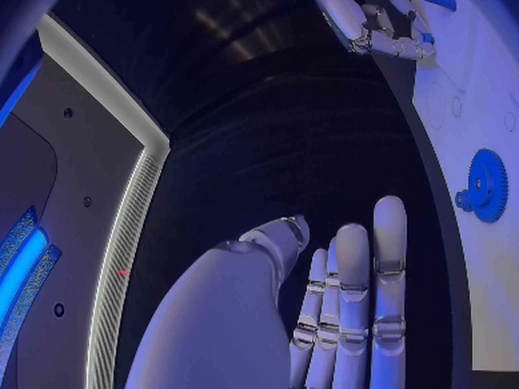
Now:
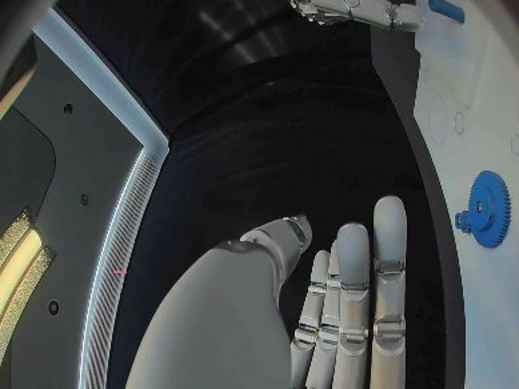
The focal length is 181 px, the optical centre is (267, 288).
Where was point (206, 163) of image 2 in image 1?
[207, 160]
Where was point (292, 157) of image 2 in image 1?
[294, 150]
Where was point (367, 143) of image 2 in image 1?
[367, 133]
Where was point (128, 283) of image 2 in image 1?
[133, 283]
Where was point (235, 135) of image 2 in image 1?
[235, 131]
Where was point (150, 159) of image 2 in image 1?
[151, 159]
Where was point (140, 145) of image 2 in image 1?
[141, 146]
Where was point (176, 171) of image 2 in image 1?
[178, 170]
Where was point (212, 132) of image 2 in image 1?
[213, 130]
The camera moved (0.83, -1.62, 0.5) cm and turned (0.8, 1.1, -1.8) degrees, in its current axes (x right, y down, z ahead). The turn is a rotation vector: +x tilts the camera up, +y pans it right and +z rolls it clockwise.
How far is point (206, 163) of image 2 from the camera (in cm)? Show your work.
Same point in image 1: (207, 160)
Lens distortion: too large to triangulate
Depth by eye: about 105.6 cm
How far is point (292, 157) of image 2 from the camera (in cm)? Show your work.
Same point in image 1: (294, 150)
Lens distortion: too large to triangulate
Depth by eye: about 78.4 cm
